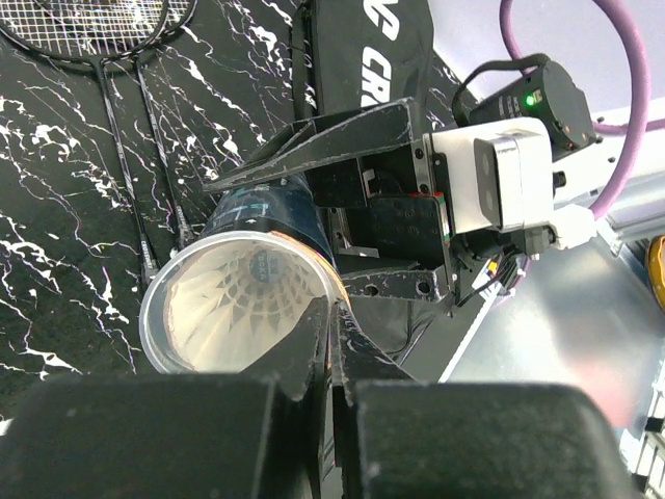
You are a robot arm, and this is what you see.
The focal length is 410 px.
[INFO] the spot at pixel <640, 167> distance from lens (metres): 0.304
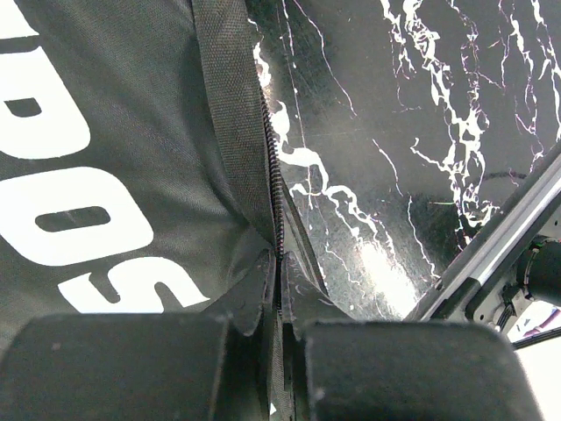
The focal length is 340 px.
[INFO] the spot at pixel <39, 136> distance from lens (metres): 0.154
